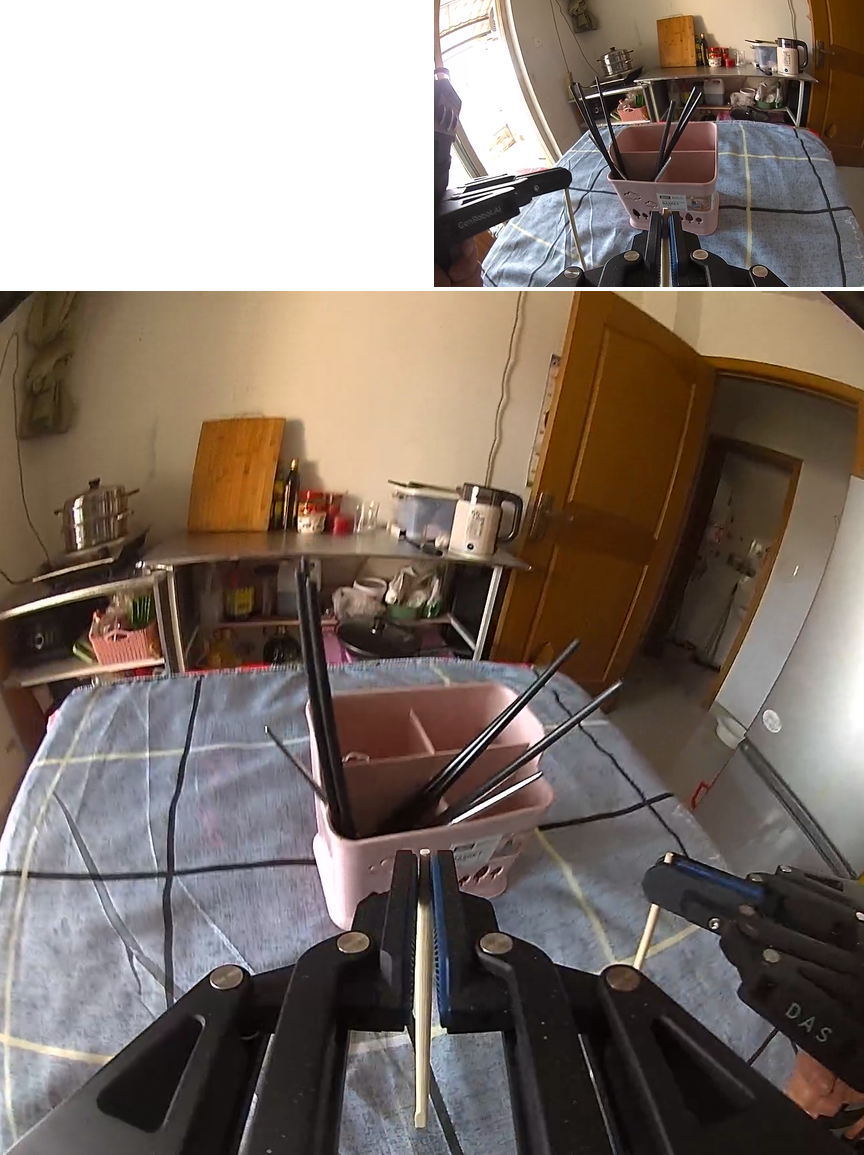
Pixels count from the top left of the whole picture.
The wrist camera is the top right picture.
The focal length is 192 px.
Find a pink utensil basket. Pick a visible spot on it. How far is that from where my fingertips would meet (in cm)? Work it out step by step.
Where the fingertips would meet: pixel (664, 222), depth: about 12.9 cm
Pink utensil basket: pixel (664, 197), depth: about 24.9 cm
Ahead = object depth - fingertip depth = 24.9 - 12.9 = 12.0 cm
Right of the fingertips: about 0.1 cm
Down from the fingertips: about 0.0 cm
Total distance = sqrt(ahead^2 + right^2 + down^2) = sqrt(12.0^2 + 0.1^2 + 0.0^2) = 12.0 cm
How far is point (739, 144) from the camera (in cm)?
44.3
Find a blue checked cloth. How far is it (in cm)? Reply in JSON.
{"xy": [773, 178], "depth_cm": 33.3}
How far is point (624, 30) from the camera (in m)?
1.354
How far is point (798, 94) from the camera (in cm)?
102.3
